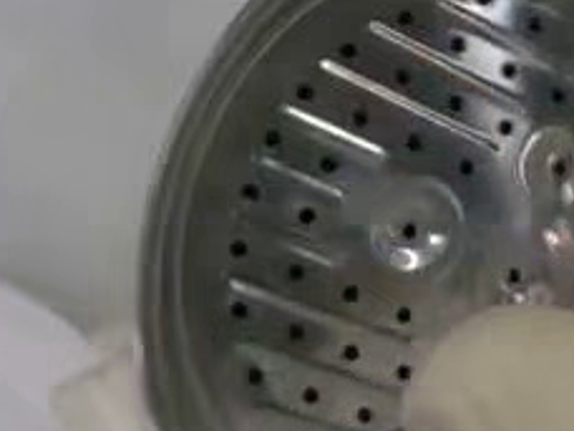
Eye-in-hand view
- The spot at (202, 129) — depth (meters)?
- approx. 0.29 m
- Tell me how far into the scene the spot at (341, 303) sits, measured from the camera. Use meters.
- approx. 0.35 m
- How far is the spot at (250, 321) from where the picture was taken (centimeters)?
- approx. 35 cm
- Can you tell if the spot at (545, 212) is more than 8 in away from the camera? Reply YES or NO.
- YES
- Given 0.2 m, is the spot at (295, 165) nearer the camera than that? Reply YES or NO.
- NO
